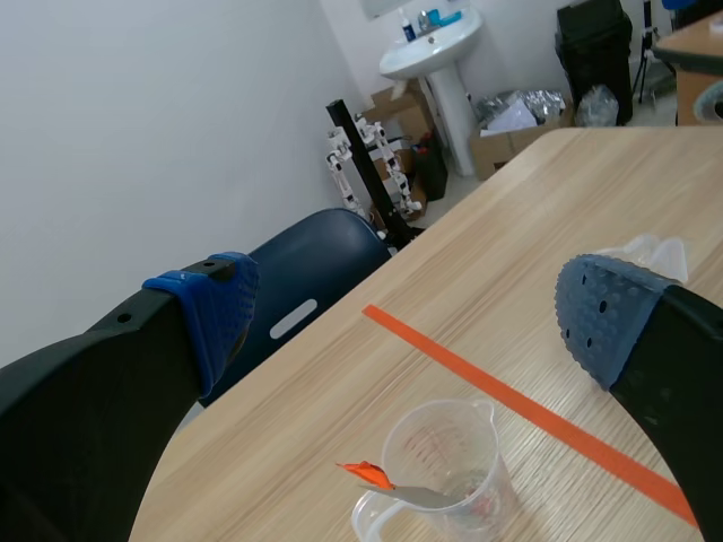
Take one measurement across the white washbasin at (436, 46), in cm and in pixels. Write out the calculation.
True span: about 51.0 cm
Edge pixels: (381, 74), (481, 25)
Span in the image = sqrt((481 - 381)^2 + (74 - 25)^2) = 111 px
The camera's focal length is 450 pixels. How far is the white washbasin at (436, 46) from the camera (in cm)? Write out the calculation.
Depth = focal length * true span / span in the image = 450 * 51.0 / 111 = 206.8 cm
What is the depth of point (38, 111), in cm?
98.9
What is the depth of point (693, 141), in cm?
64.1
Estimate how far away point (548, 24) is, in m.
2.155
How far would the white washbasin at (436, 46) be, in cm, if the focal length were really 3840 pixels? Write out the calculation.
Depth = focal length * true span / span in the image = 3840 * 51.0 / 111 = 1764.3 cm
